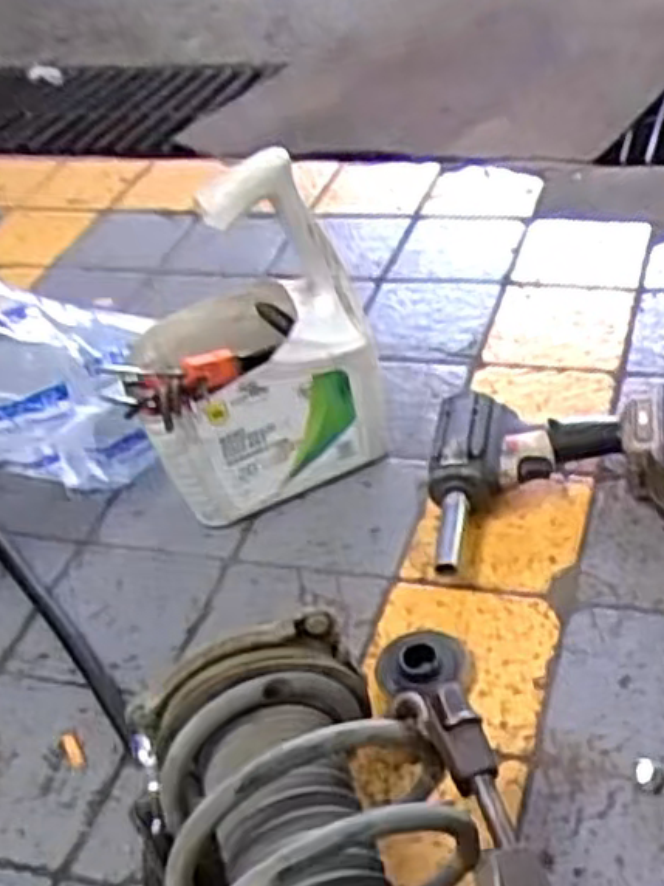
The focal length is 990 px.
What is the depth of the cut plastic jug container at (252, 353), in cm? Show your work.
Opposite edges: (211, 183), (346, 476)
Real size ~ 29.0 cm
Size in pixels = sqrt((346 - 211)**2 + (476 - 183)**2) = 323 px
Depth = focal length * real size / size in pixels = 990 * 29.0 / 323 = 88.9 cm
